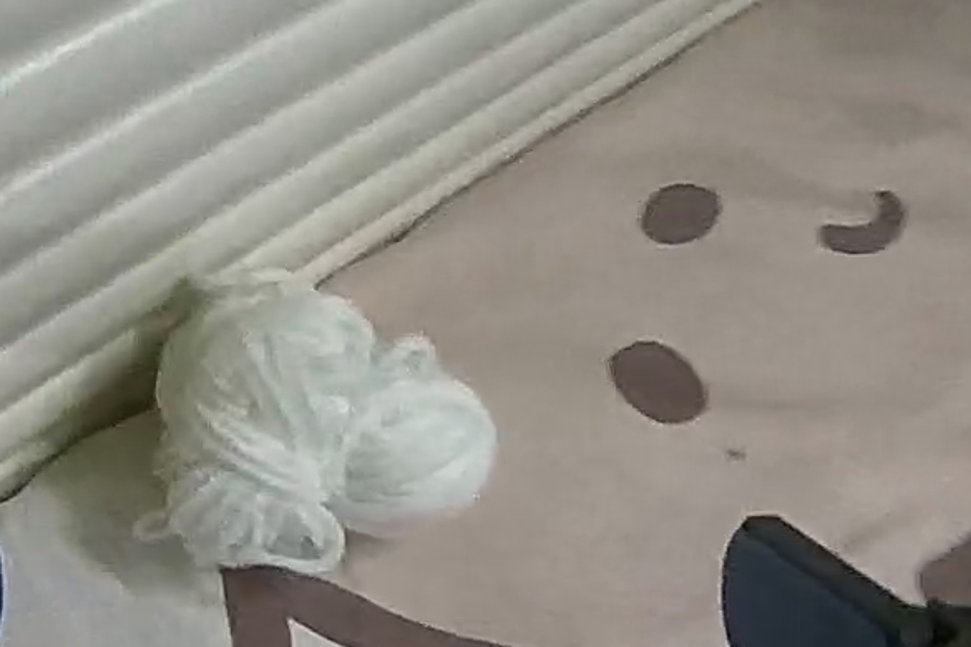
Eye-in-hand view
Was the camera aimed too far left to have the white yarn ball centred? Format: JSON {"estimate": "no"}
To bring the white yarn ball to the middle of the view, should the image content be dragged right or left? Format: JSON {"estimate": "right"}
